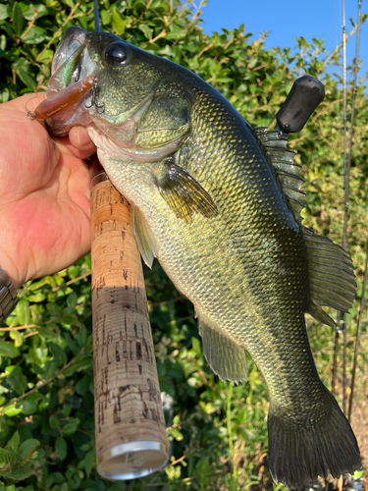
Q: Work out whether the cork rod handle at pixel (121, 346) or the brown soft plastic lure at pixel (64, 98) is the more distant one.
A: It would be the brown soft plastic lure.
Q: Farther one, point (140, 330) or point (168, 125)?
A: Point (168, 125), it's more distant.
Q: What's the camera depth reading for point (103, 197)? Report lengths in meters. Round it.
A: It's 0.39 m away.
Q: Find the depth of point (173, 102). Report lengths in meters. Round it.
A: Around 0.39 m.
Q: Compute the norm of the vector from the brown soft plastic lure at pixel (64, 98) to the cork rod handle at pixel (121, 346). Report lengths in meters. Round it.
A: They're about 0.17 m apart.
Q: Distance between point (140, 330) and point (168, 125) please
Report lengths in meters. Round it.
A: They're about 0.16 m apart.
